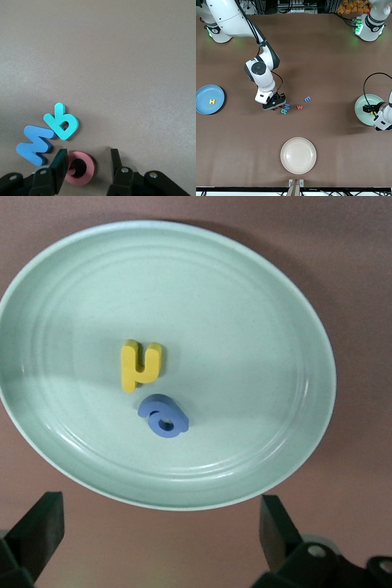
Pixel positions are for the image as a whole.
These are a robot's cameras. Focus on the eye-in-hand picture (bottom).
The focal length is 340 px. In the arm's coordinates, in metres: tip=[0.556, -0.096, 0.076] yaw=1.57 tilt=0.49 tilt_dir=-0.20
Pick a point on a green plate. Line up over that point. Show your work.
Green plate: pixel (251, 303)
Where the gripper would land: (178, 422)
Gap right in the image ~ 0.041 m
Gap up in the image ~ 0.081 m
Image right, in the arm's axes = (cos(yaw), sin(yaw)) = (cos(1.57), sin(1.57)) = (0.001, 1.000)
Image up, in the arm's axes = (-sin(yaw), cos(yaw)) = (-1.000, 0.001)
Move = gap right * image right + gap up * image up = 0.041 * (0.001, 1.000) + 0.081 * (-1.000, 0.001) = (-0.081, 0.041) m
New position = tip + move = (0.556, -0.096) + (-0.081, 0.041) = (0.475, -0.055) m
Distance to move = sqrt((-0.081)**2 + 0.041**2) = 0.091 m
Lined up already (within 0.02 m)? 0.091 >= 0.02, so no
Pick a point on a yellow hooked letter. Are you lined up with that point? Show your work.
Yellow hooked letter: pixel (139, 366)
Where the gripper would land: (178, 422)
Gap right in the image ~ -0.023 m
Gap up in the image ~ 0.040 m
Image right, in the arm's axes = (cos(yaw), sin(yaw)) = (cos(1.57), sin(1.57)) = (0.001, 1.000)
Image up, in the arm's axes = (-sin(yaw), cos(yaw)) = (-1.000, 0.001)
Move = gap right * image right + gap up * image up = -0.023 * (0.001, 1.000) + 0.040 * (-1.000, 0.001) = (-0.040, -0.023) m
New position = tip + move = (0.556, -0.096) + (-0.040, -0.023) = (0.516, -0.119) m
Distance to move = sqrt((-0.040)**2 + (-0.023)**2) = 0.046 m
Lined up (within 0.02 m)? 0.046 >= 0.02, so no
